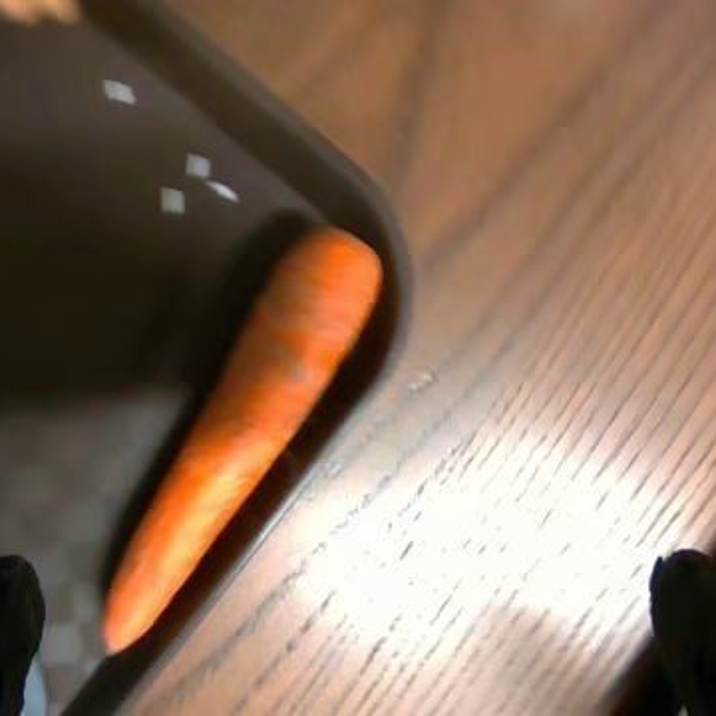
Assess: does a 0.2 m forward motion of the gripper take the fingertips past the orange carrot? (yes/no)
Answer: Yes.
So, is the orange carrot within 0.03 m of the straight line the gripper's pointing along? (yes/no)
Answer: Yes.
